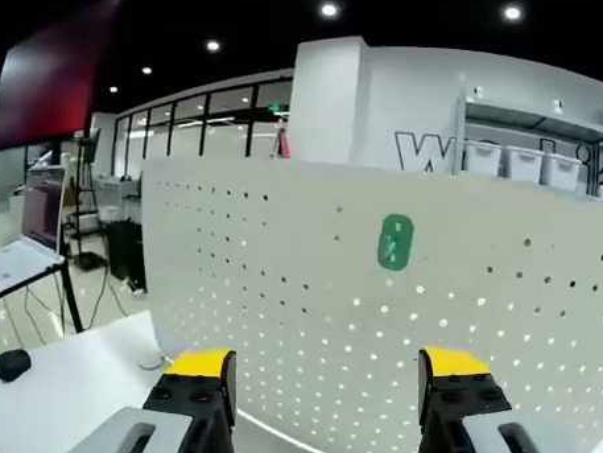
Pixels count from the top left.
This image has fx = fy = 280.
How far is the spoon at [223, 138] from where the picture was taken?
No spoon in this image

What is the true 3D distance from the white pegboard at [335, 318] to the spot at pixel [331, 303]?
~16 millimetres

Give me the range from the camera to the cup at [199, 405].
Not in the image

